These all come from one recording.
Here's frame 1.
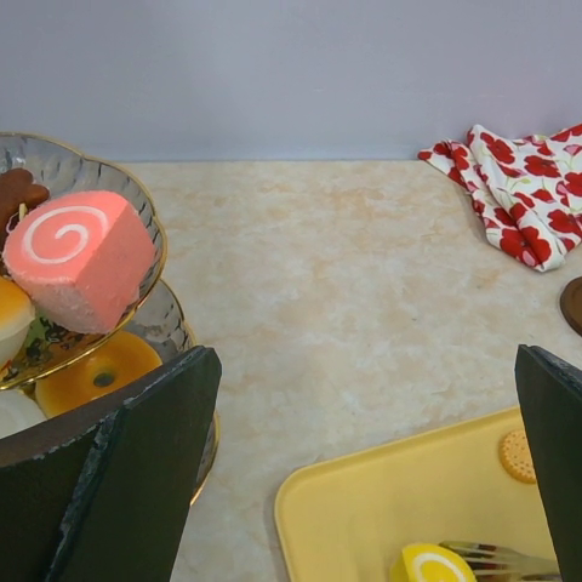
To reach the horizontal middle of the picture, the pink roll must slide right.
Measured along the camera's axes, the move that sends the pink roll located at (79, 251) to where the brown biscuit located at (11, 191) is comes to 2.1 inches left, 1.3 inches up and 1.4 inches forward.
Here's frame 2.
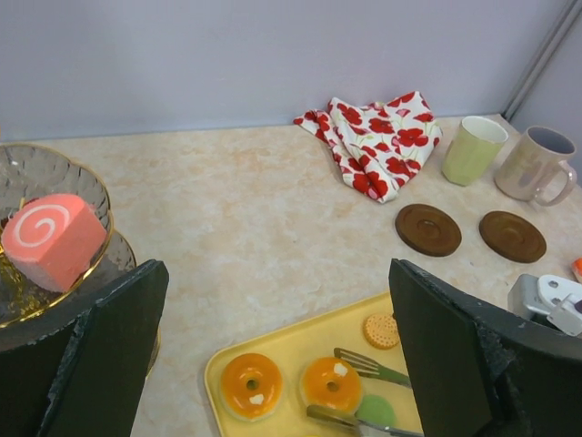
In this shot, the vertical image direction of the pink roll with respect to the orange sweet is up.
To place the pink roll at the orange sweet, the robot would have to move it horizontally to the right in the image.
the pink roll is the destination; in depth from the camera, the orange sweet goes closer
